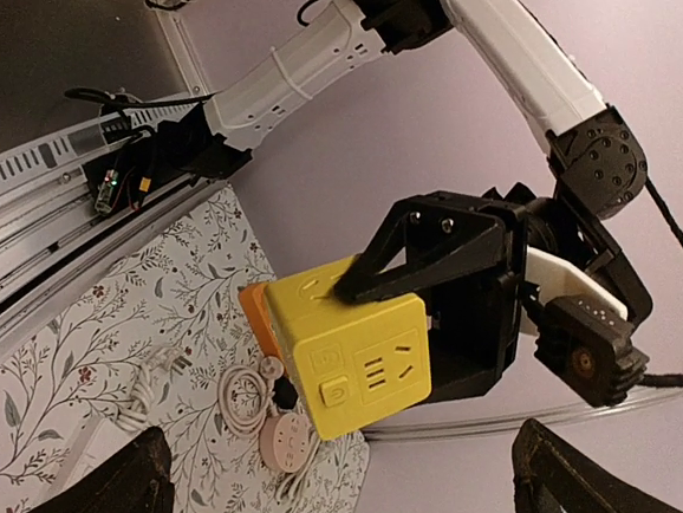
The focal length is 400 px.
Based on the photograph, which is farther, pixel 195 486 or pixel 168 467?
pixel 195 486

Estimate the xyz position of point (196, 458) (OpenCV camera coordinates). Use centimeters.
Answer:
(-18.4, 26.0, 45.2)

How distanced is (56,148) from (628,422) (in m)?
1.077

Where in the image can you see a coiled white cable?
(240, 394)

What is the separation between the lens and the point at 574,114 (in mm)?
238

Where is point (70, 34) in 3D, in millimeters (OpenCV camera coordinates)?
(-343, -277, 375)

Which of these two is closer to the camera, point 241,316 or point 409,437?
point 241,316

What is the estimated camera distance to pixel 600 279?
0.235 m

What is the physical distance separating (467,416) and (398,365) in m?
0.793

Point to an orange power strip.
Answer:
[258,311]

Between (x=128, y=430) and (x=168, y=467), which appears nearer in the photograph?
(x=168, y=467)

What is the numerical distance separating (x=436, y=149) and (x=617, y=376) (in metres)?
0.496

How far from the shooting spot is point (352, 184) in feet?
2.118

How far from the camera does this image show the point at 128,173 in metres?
0.426

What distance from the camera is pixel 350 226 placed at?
0.685m

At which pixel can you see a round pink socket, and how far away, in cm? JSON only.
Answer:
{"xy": [281, 445], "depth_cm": 57.3}

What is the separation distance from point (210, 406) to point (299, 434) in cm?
18.2

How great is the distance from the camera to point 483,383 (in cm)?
20.6

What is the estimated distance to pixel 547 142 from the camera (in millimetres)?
252

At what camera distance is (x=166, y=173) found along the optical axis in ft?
1.473
